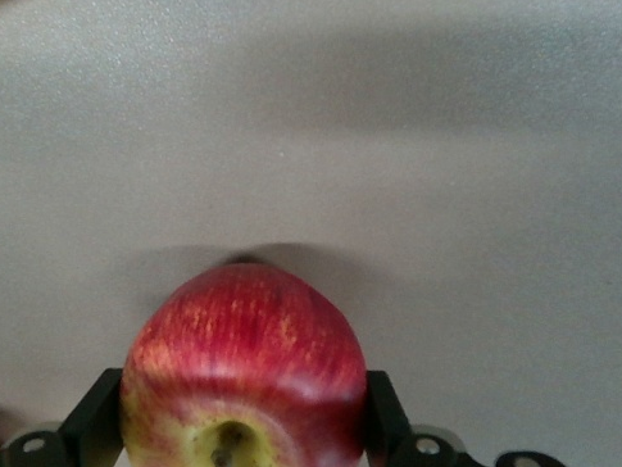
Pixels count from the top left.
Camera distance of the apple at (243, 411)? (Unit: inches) 4.9
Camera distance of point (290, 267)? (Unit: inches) 7.1
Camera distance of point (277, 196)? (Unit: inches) 6.8
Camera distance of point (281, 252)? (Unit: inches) 7.0
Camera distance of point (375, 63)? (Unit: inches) 6.2
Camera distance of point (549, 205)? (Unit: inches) 6.8
